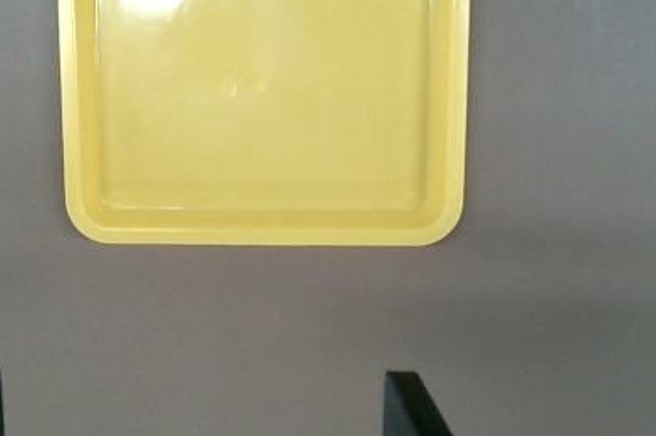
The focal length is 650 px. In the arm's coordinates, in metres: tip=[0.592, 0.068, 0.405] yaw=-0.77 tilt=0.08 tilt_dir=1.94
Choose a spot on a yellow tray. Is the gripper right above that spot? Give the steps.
Yellow tray: pixel (262, 71)
Spot straight below the gripper: (258, 177)
Error right in the picture ~ 0.004 m
Error up in the picture ~ 0.092 m
Picture right, in the arm's axes = (cos(yaw), sin(yaw)) = (cos(-0.77), sin(-0.77)) = (0.718, -0.696)
Picture up, in the arm's axes = (-sin(yaw), cos(yaw)) = (0.696, 0.718)
Move = error right * picture right + error up * picture up = 0.004 * (0.718, -0.696) + 0.092 * (0.696, 0.718) = (0.067, 0.063) m
Target = tip + move = (0.592, 0.068) + (0.067, 0.063) = (0.659, 0.131) m
Length of the move = sqrt(0.067**2 + 0.063**2) = 0.092 m
Lined up (within 0.02 m)? 0.092 >= 0.02, so no
